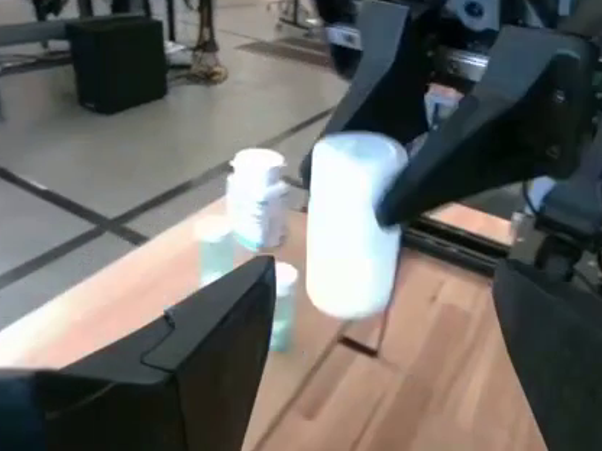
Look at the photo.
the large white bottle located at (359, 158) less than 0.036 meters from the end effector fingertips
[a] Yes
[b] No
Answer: [b] No
